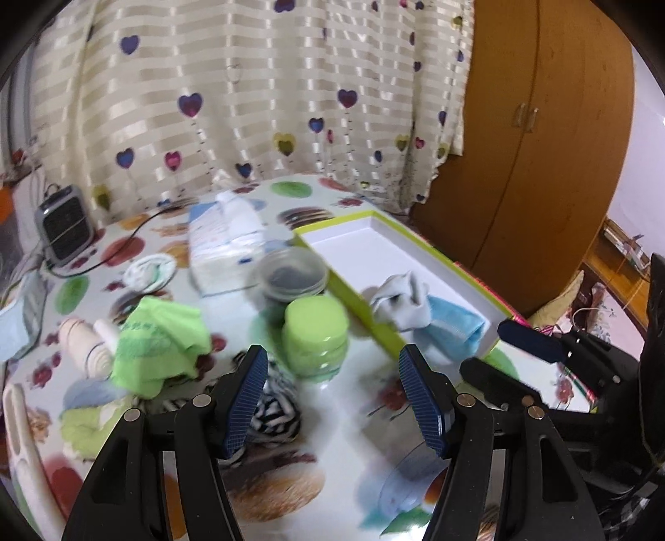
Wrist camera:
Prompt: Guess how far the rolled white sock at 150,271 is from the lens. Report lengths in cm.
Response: Roughly 24.9 centimetres.

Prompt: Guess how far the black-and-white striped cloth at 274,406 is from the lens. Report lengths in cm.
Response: Roughly 17.3 centimetres.

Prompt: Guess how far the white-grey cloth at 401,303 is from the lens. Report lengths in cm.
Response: Roughly 20.9 centimetres.

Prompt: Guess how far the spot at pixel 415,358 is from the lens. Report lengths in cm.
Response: Roughly 10.0 centimetres.

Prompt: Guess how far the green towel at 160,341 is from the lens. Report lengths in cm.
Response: Roughly 18.3 centimetres.

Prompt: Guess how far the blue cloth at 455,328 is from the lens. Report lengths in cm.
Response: Roughly 21.4 centimetres.

